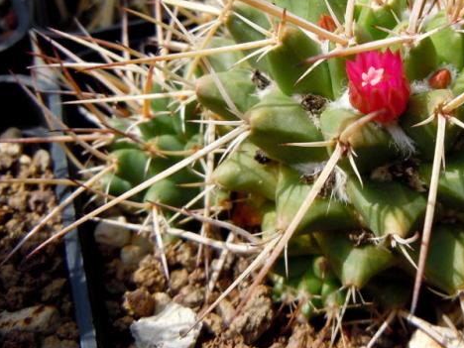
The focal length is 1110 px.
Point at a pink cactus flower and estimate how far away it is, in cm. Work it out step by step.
Position in the image: (378, 84)
Edges: (365, 53), (393, 120)
Size in pixels = sqrt((393 - 365)^2 + (120 - 53)^2) = 73 px
True size ≈ 1.4 cm
Distance = focal length * true size / size in pixels = 1110 * 1.4 / 73 = 21.3 cm
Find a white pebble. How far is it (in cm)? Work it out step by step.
Position in the image: (167, 332)
Edges: (134, 340), (201, 325)
Size in pixels = sqrt((201 - 134)^2 + (340 - 325)^2) = 69 px
True size ≈ 1.5 cm
Distance = focal length * true size / size in pixels = 1110 * 1.5 / 69 = 24.1 cm
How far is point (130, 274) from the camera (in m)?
0.266
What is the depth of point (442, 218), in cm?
23.5
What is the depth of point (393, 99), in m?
0.219
